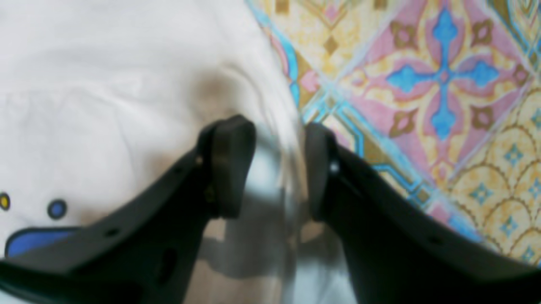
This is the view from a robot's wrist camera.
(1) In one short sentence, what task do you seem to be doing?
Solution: I seem to be grasping the edge of a piece of fabric, perhaps to fold or move it.
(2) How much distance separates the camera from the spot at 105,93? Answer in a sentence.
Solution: From the viewpoint of this photo, the spot at 105,93 is 12.2 centimeters away.
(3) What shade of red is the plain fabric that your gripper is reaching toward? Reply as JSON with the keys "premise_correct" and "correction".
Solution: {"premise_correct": false, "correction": "The plain fabric is white, not red."}
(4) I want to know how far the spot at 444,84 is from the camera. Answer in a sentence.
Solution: From the viewpoint of this photo, the spot at 444,84 is 12.9 centimeters away.
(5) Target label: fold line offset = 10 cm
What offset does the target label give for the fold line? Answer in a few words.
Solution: 10 cm
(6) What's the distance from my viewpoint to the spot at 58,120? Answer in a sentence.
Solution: The spot at 58,120 has a depth from the camera of 12.9 centimeters.
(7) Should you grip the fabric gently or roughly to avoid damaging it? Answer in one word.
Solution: Gently
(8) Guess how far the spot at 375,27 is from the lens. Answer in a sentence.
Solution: As far as I can tell, the spot at 375,27 is 12.8 centimeters from the camera.
